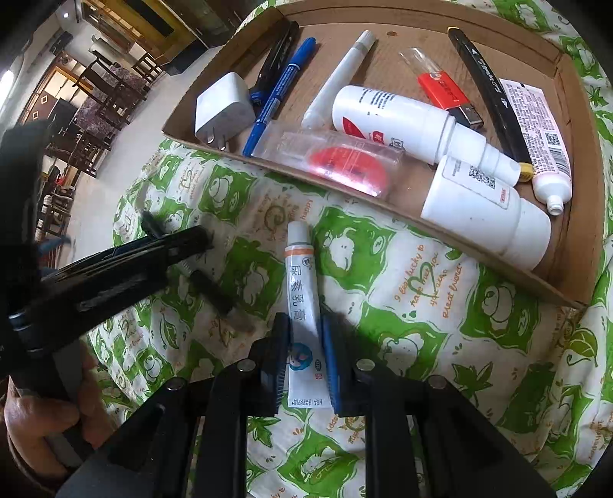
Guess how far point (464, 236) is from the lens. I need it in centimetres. 7.2
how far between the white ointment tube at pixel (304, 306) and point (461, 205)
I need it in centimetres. 8.2
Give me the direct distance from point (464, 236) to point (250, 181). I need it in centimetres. 12.8
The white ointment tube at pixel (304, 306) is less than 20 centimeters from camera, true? Yes.
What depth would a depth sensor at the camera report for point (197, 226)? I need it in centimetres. 15.4
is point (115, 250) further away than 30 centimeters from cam No.
